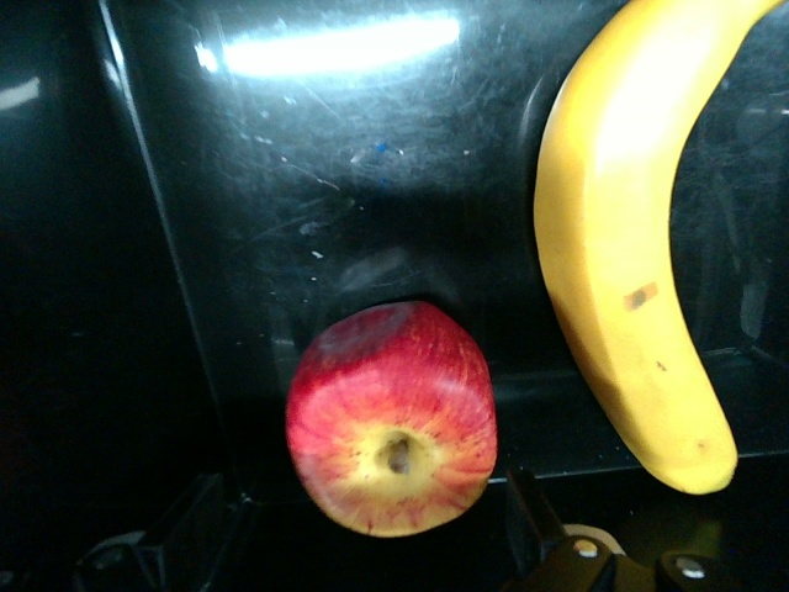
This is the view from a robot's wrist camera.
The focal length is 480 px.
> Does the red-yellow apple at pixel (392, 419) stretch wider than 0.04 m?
Yes.
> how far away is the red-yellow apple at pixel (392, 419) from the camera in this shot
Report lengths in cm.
Roughly 13.4 cm.
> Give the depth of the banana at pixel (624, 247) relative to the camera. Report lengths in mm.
Roughly 147 mm.
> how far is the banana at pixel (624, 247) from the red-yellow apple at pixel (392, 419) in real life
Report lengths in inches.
They're about 3.5 in apart.
